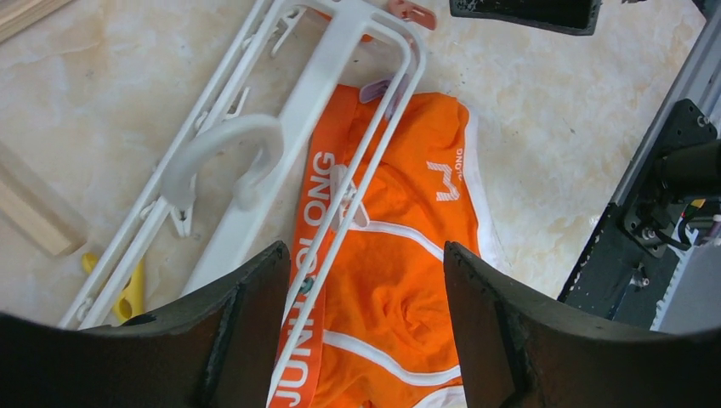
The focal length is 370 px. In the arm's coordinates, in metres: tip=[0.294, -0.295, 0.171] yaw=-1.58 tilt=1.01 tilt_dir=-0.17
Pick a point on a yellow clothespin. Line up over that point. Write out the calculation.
Yellow clothespin: at (136, 295)
Where the gripper would land: (327, 250)
Gap right in the image: about -0.126 m
Gap up in the image: about -0.031 m
Image right, in the arm's axes = (cos(yaw), sin(yaw)) = (cos(-1.58), sin(-1.58)) = (-0.009, -1.000)
Image up, in the arm's axes = (-sin(yaw), cos(yaw)) = (1.000, -0.009)
Move = gap right * image right + gap up * image up = -0.126 * (-0.009, -1.000) + (-0.031) * (1.000, -0.009) = (-0.030, 0.126) m
Target = tip + move = (0.294, -0.295) + (-0.030, 0.126) = (0.264, -0.169) m
Length of the move = sqrt((-0.030)^2 + 0.126^2) = 0.130 m
Lined up to begin with (within 0.02 m)? 0.130 >= 0.02, so no
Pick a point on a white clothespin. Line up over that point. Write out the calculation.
White clothespin: at (364, 218)
Where the gripper would land: (327, 250)
Gap right in the image: about 0.036 m
Gap up in the image: about 0.026 m
Image right, in the arm's axes = (cos(yaw), sin(yaw)) = (cos(-1.58), sin(-1.58)) = (-0.009, -1.000)
Image up, in the arm's axes = (-sin(yaw), cos(yaw)) = (1.000, -0.009)
Move = gap right * image right + gap up * image up = 0.036 * (-0.009, -1.000) + 0.026 * (1.000, -0.009) = (0.026, -0.036) m
Target = tip + move = (0.294, -0.295) + (0.026, -0.036) = (0.320, -0.331) m
Length of the move = sqrt(0.026^2 + (-0.036)^2) = 0.044 m
Lined up to begin with (within 0.02 m)? 0.044 >= 0.02, so no
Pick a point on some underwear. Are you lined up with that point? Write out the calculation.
Underwear: at (374, 360)
Where the gripper would land: (327, 250)
Gap right in the image: about 0.036 m
Gap up in the image: about -0.077 m
Image right, in the arm's axes = (cos(yaw), sin(yaw)) = (cos(-1.58), sin(-1.58)) = (-0.009, -1.000)
Image up, in the arm's axes = (-sin(yaw), cos(yaw)) = (1.000, -0.009)
Move = gap right * image right + gap up * image up = 0.036 * (-0.009, -1.000) + (-0.077) * (1.000, -0.009) = (-0.077, -0.035) m
Target = tip + move = (0.294, -0.295) + (-0.077, -0.035) = (0.217, -0.330) m
Length of the move = sqrt((-0.077)^2 + (-0.035)^2) = 0.085 m
Lined up (within 0.02 m)? 0.085 >= 0.02, so no
